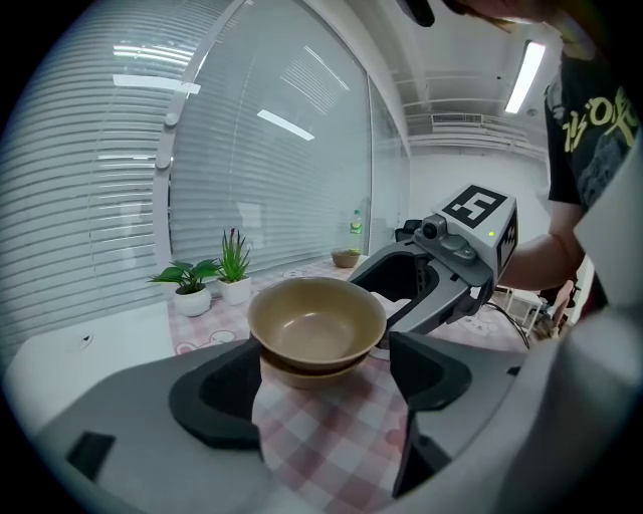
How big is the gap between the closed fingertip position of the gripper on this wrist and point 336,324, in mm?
48

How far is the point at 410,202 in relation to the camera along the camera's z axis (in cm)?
264.3

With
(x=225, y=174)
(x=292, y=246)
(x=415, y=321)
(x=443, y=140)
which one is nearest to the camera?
(x=415, y=321)

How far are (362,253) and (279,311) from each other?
39.19 inches

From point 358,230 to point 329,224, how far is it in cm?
16.0

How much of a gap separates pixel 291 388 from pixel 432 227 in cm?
21.4

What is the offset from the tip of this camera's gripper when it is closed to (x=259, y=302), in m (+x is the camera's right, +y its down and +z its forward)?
(-0.056, -0.020, -0.001)

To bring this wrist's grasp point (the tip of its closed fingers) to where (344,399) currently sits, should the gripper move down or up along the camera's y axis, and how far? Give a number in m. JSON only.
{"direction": "down", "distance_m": 0.073}

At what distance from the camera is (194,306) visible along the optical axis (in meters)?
0.191

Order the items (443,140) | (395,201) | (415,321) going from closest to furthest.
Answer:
(415,321), (395,201), (443,140)

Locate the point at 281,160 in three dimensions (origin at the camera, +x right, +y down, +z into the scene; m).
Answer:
(-0.135, -0.326, 0.439)

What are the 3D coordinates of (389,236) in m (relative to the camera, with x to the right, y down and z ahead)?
(0.724, -0.242, 1.561)

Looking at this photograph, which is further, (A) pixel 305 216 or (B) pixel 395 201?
(B) pixel 395 201

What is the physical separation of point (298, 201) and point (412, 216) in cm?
288.8

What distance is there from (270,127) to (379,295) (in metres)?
0.579

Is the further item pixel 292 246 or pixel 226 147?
pixel 292 246

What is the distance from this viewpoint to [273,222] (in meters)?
0.467

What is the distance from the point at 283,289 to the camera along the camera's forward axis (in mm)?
126

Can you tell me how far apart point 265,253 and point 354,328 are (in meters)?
0.392

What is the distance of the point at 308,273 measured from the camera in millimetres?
464

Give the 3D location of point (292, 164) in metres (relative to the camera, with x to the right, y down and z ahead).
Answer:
(-0.105, -0.334, 0.478)

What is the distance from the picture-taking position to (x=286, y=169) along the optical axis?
0.464 metres

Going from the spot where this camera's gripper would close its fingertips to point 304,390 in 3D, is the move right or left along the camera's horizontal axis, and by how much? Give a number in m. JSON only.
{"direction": "left", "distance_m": 0.025}

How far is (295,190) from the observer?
1.681ft

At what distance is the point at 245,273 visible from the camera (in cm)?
41.4

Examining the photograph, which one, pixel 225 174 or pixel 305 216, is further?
pixel 305 216

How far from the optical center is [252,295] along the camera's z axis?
296 mm
